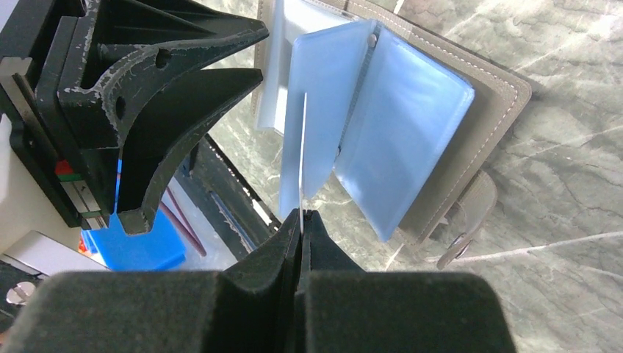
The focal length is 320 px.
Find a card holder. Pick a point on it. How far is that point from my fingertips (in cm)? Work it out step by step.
Where the fingertips would meet: at (304, 215), depth: about 14.9 cm
Card holder: at (390, 101), depth: about 14.5 cm
Ahead = object depth - fingertip depth = 14.5 - 14.9 = -0.4 cm
Right of the fingertips: about 3.9 cm
Down from the fingertips: about -5.2 cm
Straight-line distance = sqrt(ahead^2 + right^2 + down^2) = sqrt((-0.4)^2 + 3.9^2 + (-5.2)^2) = 6.5 cm
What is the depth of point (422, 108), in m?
0.136
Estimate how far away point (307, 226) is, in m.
0.119
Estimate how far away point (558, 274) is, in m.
0.145
